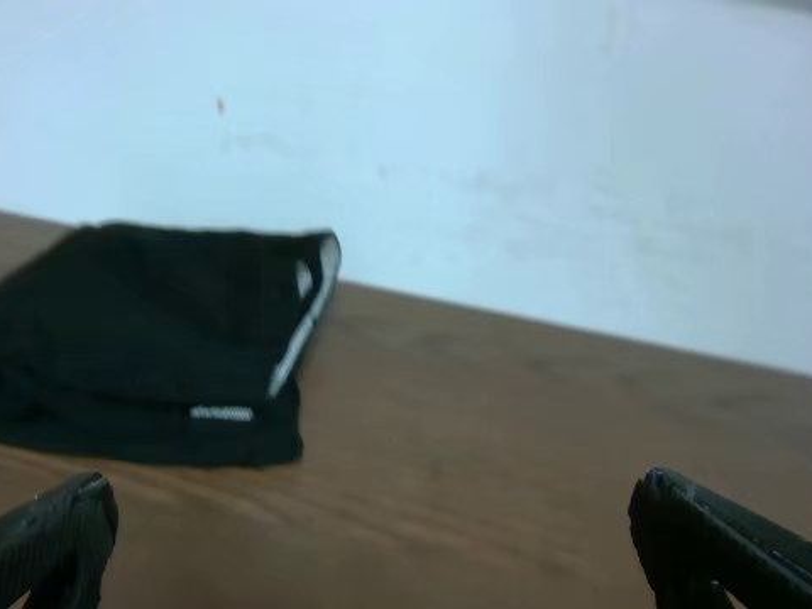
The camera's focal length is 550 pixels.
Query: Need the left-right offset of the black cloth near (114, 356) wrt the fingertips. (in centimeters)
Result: left by 18 centimetres
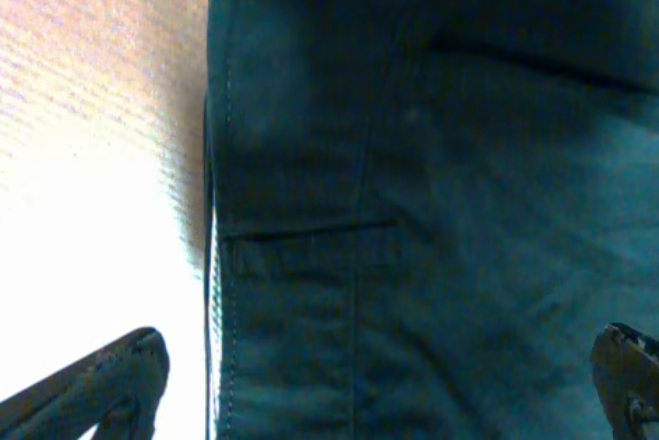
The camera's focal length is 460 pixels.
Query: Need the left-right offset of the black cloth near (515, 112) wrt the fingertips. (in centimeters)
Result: right by 5 centimetres
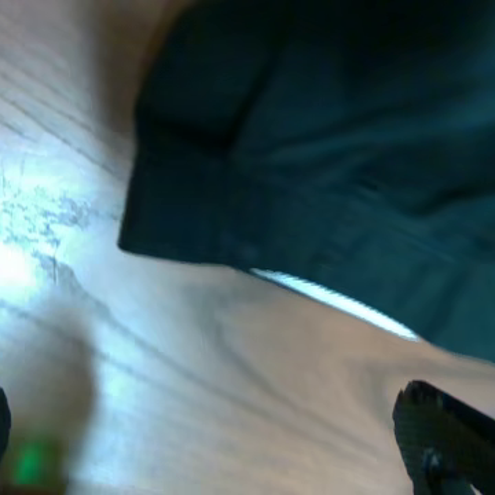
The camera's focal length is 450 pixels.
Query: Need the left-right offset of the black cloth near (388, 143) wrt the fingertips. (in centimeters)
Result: right by 8 centimetres
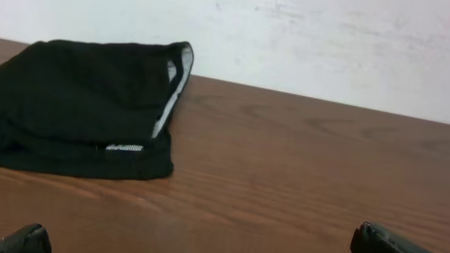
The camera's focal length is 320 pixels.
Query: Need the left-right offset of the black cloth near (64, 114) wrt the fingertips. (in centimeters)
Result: left by 15 centimetres
